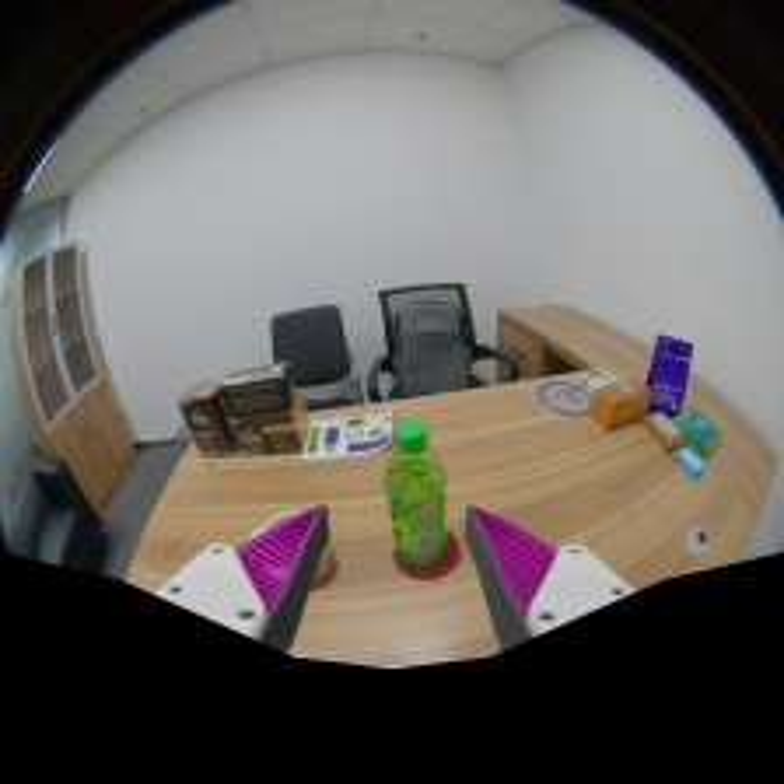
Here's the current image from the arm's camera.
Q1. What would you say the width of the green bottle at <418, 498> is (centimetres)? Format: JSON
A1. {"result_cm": 5.4}

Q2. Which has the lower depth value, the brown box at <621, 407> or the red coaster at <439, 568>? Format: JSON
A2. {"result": "red coaster"}

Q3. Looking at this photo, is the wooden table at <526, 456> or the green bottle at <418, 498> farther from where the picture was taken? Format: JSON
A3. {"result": "wooden table"}

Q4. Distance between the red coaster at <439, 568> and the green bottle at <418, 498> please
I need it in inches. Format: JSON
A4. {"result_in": 5.4}

